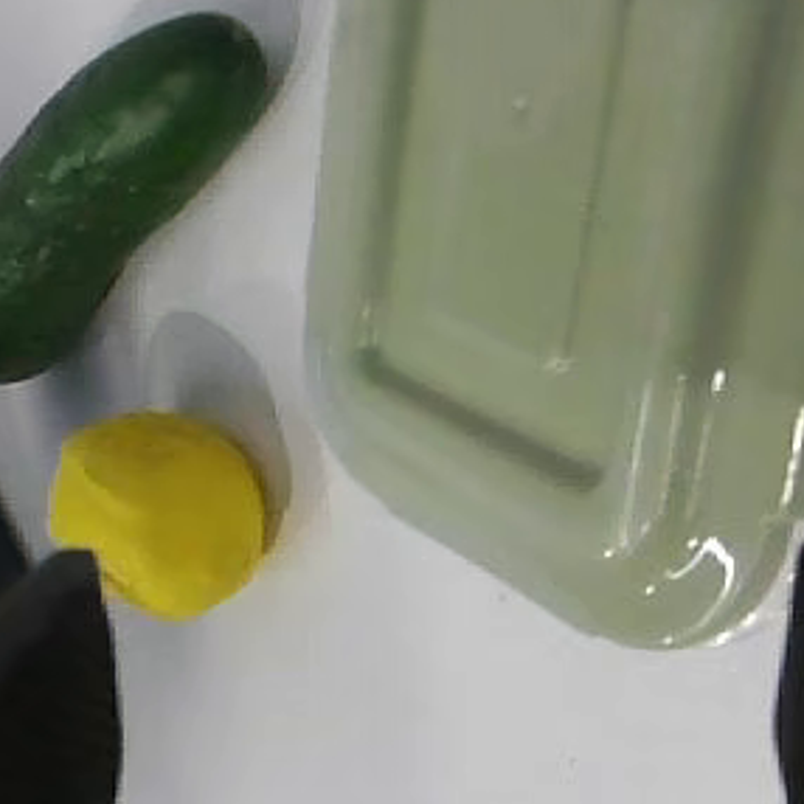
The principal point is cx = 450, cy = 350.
Operator: Compute the position of the lemon relative to the camera in cm. Axis convention: x right, y down, z forward.
Robot: (-7.2, 3.3, 33.3)
Operator: Report the vector from the camera to the cucumber as three numbers in cm, with axes x right, y down, z forward.
Robot: (-7.1, -5.4, 32.5)
